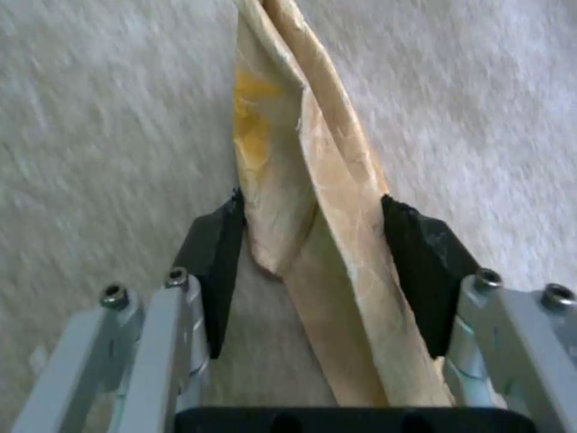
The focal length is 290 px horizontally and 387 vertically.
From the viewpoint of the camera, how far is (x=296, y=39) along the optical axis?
118 mm

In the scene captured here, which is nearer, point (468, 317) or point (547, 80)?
point (468, 317)

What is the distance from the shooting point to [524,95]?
259mm

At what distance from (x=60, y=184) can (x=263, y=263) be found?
3.28 inches

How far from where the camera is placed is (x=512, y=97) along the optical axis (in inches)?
9.73

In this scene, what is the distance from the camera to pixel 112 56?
12.6 centimetres

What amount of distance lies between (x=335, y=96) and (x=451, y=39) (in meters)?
0.149

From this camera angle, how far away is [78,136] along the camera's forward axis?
0.117 m

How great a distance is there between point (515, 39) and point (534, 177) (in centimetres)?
10.5

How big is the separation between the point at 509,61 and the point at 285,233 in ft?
0.843

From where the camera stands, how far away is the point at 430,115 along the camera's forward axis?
18.9 cm

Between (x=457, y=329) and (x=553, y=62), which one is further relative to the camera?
(x=553, y=62)

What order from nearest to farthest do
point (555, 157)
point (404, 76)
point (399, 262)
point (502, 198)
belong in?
point (399, 262), point (404, 76), point (502, 198), point (555, 157)

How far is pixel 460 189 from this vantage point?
0.620ft

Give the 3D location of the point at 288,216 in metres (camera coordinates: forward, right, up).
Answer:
(0.130, 0.000, 0.000)

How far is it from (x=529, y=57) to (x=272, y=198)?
0.984ft

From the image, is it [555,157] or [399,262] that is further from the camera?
[555,157]

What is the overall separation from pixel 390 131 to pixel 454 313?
10.2cm

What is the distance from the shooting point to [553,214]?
243mm

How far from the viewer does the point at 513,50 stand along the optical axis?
0.868 ft

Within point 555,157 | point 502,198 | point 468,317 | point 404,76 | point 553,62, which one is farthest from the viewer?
point 553,62

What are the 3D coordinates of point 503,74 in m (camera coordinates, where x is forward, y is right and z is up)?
(0.247, 0.182, 0.091)

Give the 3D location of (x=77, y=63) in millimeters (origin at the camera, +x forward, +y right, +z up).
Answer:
(123, -90, 49)
